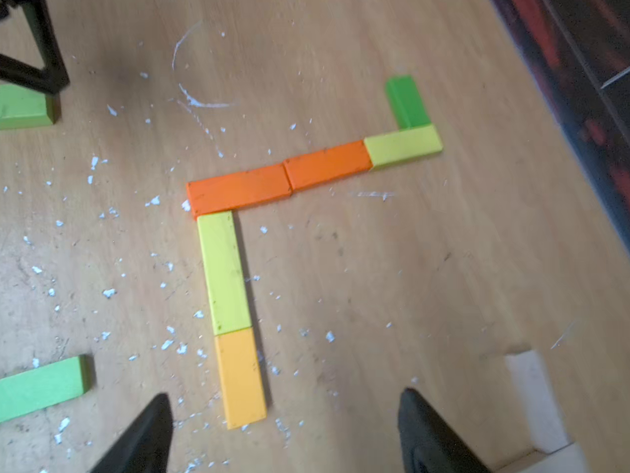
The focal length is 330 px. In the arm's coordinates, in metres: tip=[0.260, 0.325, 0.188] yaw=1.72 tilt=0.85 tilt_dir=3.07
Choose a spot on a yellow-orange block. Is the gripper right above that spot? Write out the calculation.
Yellow-orange block: pixel (241, 378)
Where the gripper would land: (222, 374)
Gap right in the image: about 0.014 m
Gap up in the image: about -0.002 m
Image right, in the arm's axes = (cos(yaw), sin(yaw)) = (cos(1.72), sin(1.72)) = (-0.149, 0.989)
Image up, in the arm's axes = (-sin(yaw), cos(yaw)) = (-0.989, -0.149)
Move = gap right * image right + gap up * image up = 0.014 * (-0.149, 0.989) + (-0.002) * (-0.989, -0.149) = (0.000, 0.014) m
Goal = tip + move = (0.260, 0.325) + (0.000, 0.014) = (0.260, 0.339) m
Length of the move = sqrt(0.000^2 + 0.014^2) = 0.014 m
Lined up (within 0.02 m)? 0.014 < 0.02, so yes
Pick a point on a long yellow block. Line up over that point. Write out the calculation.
Long yellow block: pixel (224, 271)
Where the gripper would land: (222, 374)
Gap right in the image: about -0.004 m
Gap up in the image: about 0.070 m
Image right, in the arm's axes = (cos(yaw), sin(yaw)) = (cos(1.72), sin(1.72)) = (-0.149, 0.989)
Image up, in the arm's axes = (-sin(yaw), cos(yaw)) = (-0.989, -0.149)
Move = gap right * image right + gap up * image up = -0.004 * (-0.149, 0.989) + 0.070 * (-0.989, -0.149) = (-0.069, -0.014) m
Goal = tip + move = (0.260, 0.325) + (-0.069, -0.014) = (0.191, 0.311) m
Length of the move = sqrt((-0.069)^2 + (-0.014)^2) = 0.070 m
Lined up before moving (within 0.02 m)? 0.070 >= 0.02, so no
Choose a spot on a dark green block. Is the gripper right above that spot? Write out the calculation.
Dark green block: pixel (406, 101)
Where the gripper would land: (222, 374)
Gap right in the image: about 0.183 m
Gap up in the image: about 0.257 m
Image right, in the arm's axes = (cos(yaw), sin(yaw)) = (cos(1.72), sin(1.72)) = (-0.149, 0.989)
Image up, in the arm's axes = (-sin(yaw), cos(yaw)) = (-0.989, -0.149)
Move = gap right * image right + gap up * image up = 0.183 * (-0.149, 0.989) + 0.257 * (-0.989, -0.149) = (-0.281, 0.143) m
Goal = tip + move = (0.260, 0.325) + (-0.281, 0.143) = (-0.021, 0.468) m
Length of the move = sqrt((-0.281)^2 + 0.143^2) = 0.315 m
Lined up (within 0.02 m)? 0.315 >= 0.02, so no
